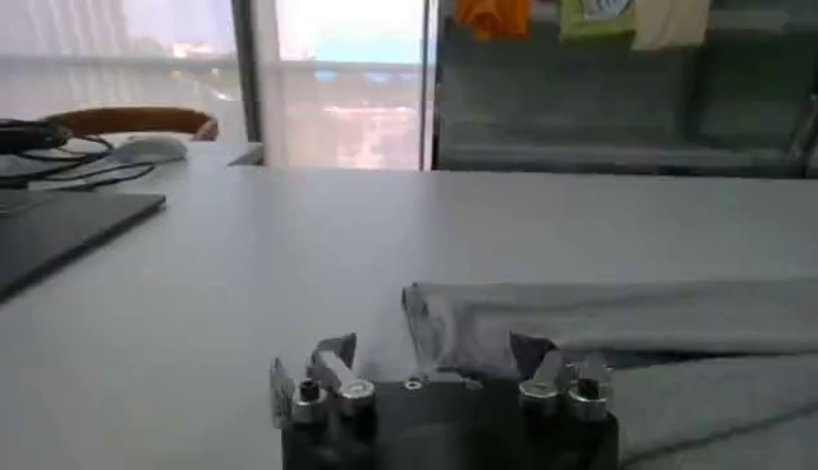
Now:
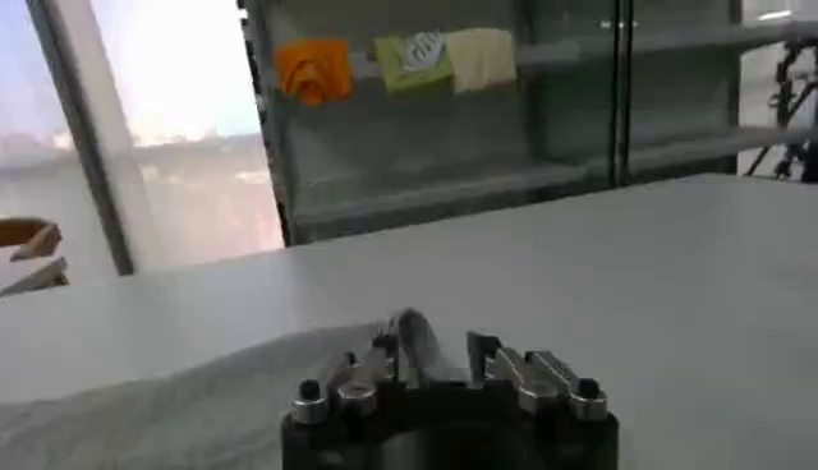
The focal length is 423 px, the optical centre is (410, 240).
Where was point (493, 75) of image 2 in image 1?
[676, 37]
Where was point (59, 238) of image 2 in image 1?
[217, 132]
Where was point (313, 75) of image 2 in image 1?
[492, 10]
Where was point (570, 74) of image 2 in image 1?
[761, 49]
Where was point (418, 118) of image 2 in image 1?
[568, 73]
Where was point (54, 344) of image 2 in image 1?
[314, 208]
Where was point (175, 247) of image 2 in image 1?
[303, 161]
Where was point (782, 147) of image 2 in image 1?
out of view
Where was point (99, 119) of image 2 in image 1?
[260, 27]
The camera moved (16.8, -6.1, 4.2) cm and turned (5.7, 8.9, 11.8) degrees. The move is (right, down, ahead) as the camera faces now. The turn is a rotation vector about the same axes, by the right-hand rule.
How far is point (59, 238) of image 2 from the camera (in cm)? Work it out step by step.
Match in image 1: (217, 132)
Lens distortion: small
Corrected for the turn = (217, 132) rotated by (-5.7, -8.9, -11.8) degrees = (120, 219)
Disparity in x = 120 − 59 = 61 px
Pixels from centre = 120 − 410 = -290 px
Depth = (focal length × move right − pixels from centre × move ahead) ÷ disparity = (423 × 16.8 − (-290) × 4.2) ÷ 61 = (7106.4 − (-1218)) ÷ 61 = 8324.4 ÷ 61 = 136.5 cm
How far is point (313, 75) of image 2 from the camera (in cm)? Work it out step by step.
Match in image 1: (492, 10)
Lens distortion: small
Corrected for the turn = (492, 10) rotated by (-5.7, -8.9, -11.8) degrees = (382, 59)
Disparity in x = 382 − 313 = 69 px
Pixels from centre = 382 − 410 = -28 px
Depth = (focal length × move right − pixels from centre × move ahead) ÷ disparity = (423 × 16.8 − (-28) × 4.2) ÷ 69 = (7106.4 − (-117.6)) ÷ 69 = 7224 ÷ 69 = 104.7 cm
